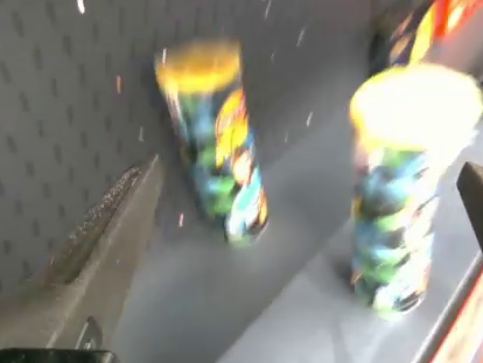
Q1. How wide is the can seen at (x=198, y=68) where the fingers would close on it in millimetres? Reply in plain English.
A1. I'd say 70 mm.

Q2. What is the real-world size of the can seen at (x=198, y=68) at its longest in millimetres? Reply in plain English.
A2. About 215 mm, I think.

